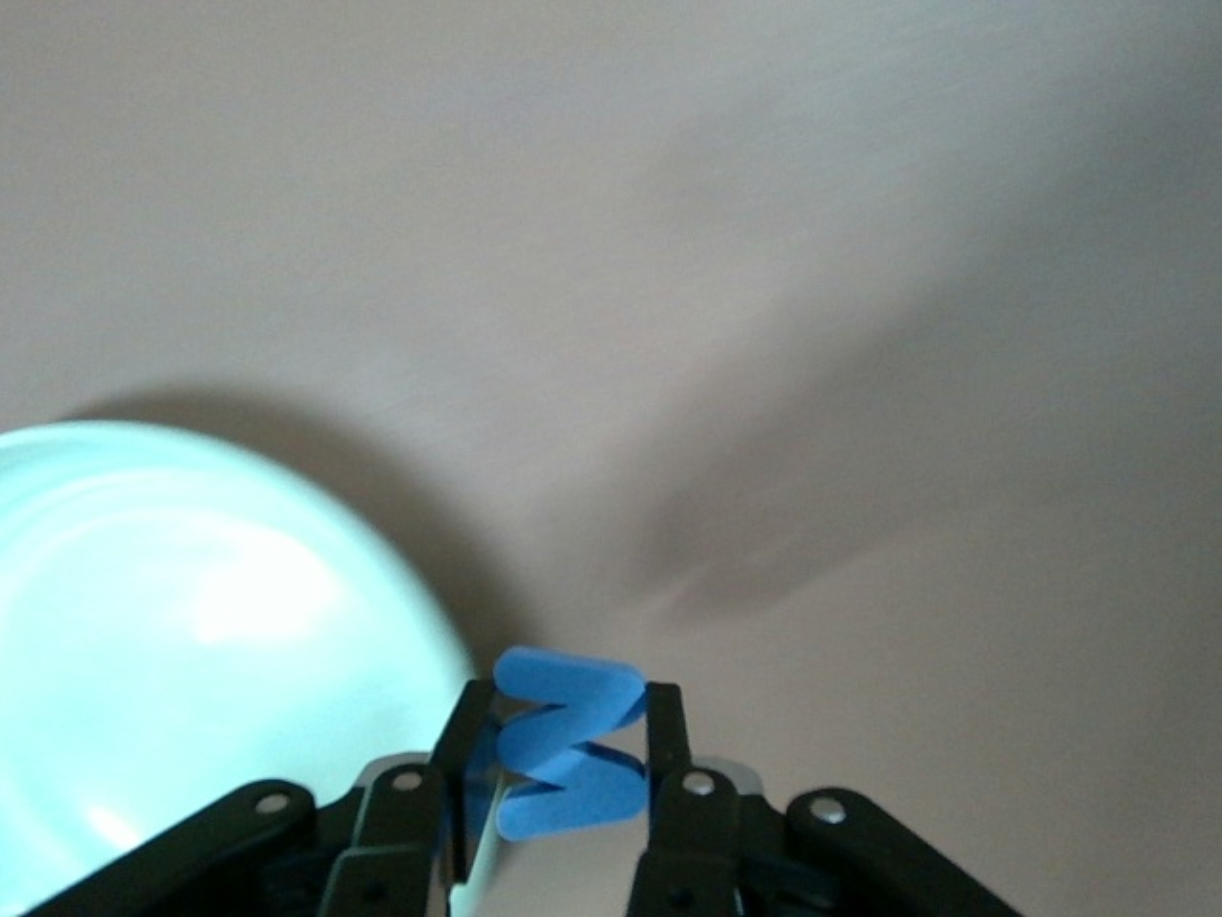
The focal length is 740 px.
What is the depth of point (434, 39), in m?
0.189
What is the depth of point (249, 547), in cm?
21.5
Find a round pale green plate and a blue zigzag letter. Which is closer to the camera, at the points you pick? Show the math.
Round pale green plate: at (214, 631), depth ≈ 22.3 cm
Blue zigzag letter: at (587, 784), depth ≈ 14.5 cm
Depths: 14.5 < 22.3
Answer: blue zigzag letter
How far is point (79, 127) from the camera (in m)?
0.199
